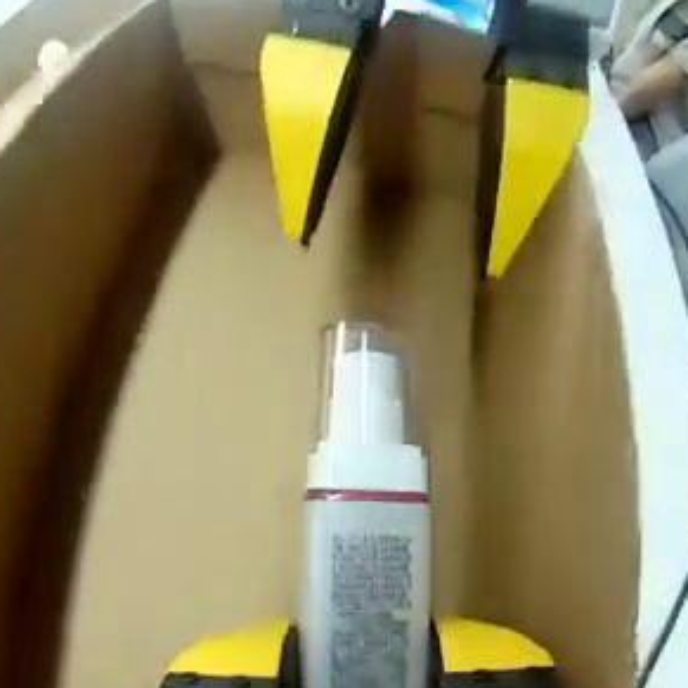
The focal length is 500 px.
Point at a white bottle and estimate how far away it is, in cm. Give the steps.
Position in the image: (362, 618)
Endpoints: (303, 574), (429, 574)
Span in pixels = 429 - 303 = 126 px
Actual span ≈ 2.6 cm
Depth = focal length × actual span / span in pixels = 500 × 2.6 / 126 = 10.3 cm
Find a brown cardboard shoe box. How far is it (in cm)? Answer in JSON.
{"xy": [43, 483], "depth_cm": 13.8}
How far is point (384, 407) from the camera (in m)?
0.112
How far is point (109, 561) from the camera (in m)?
0.137
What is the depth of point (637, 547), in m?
0.079
